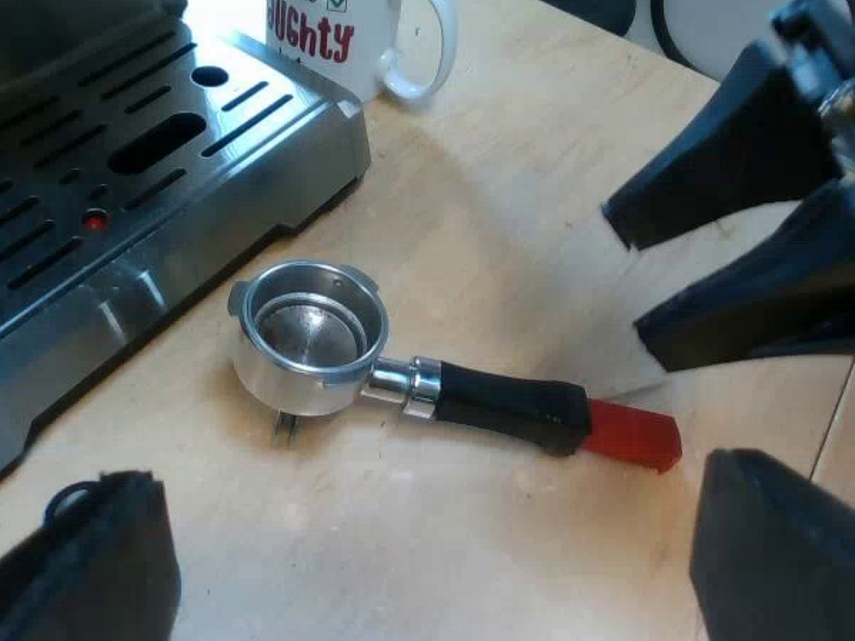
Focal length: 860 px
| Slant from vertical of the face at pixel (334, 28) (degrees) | 2 |
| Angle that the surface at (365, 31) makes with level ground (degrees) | 88 |
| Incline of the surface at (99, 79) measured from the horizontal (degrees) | 1 |
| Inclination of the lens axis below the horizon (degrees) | 48 |
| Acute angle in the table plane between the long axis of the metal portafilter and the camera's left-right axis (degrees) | 1 |
